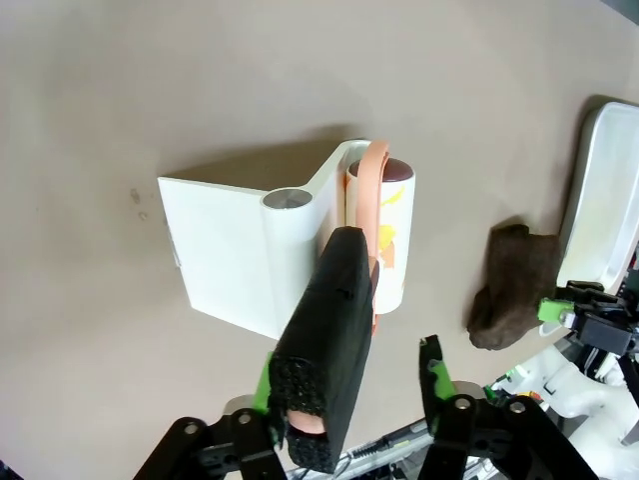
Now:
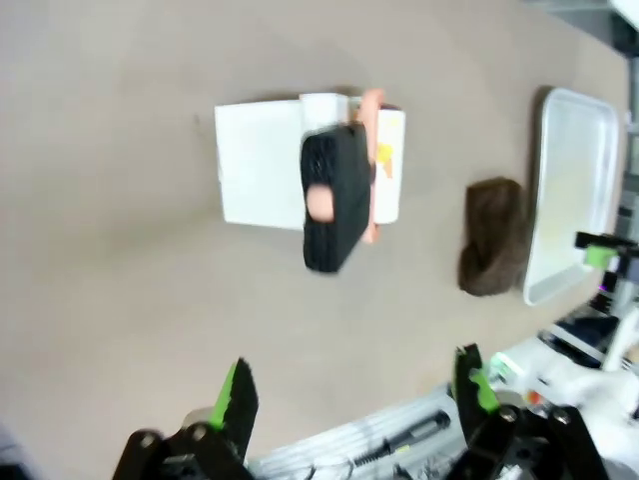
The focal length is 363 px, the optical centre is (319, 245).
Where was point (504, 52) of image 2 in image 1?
[554, 58]
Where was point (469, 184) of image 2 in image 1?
[494, 223]
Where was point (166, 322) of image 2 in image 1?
[142, 395]
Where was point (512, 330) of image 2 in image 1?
[522, 352]
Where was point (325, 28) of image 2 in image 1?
[311, 43]
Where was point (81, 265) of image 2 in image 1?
[43, 352]
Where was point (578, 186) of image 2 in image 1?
[613, 204]
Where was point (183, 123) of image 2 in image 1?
[120, 201]
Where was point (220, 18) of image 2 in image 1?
[151, 48]
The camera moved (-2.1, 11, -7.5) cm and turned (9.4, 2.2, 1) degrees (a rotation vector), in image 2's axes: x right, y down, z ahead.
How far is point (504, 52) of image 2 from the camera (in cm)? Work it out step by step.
Same point in image 1: (554, 58)
Lens distortion: too large to triangulate
Estimated depth ≈ 38.5 cm
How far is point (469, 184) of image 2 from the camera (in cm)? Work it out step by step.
Same point in image 1: (494, 223)
Lens distortion: too large to triangulate
Estimated depth ≈ 42.9 cm
